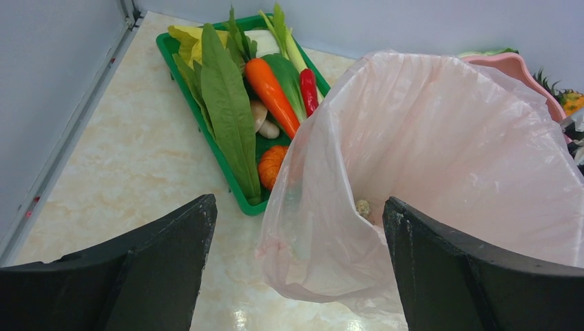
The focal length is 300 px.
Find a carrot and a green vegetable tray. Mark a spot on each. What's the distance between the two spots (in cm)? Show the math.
Carrot: pixel (260, 76), depth ≈ 47.4 cm
Green vegetable tray: pixel (250, 23), depth ≈ 58.8 cm
Gap across the image ≈ 14.3 cm
Depth gap = 58.8 - 47.4 = 11.4 cm
Distance = √(gap across the image² + depth gap²) = √(14.3² + 11.4²) = 18.3 cm
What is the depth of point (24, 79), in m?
0.423
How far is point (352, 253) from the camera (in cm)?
21.9
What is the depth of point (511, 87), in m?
0.281
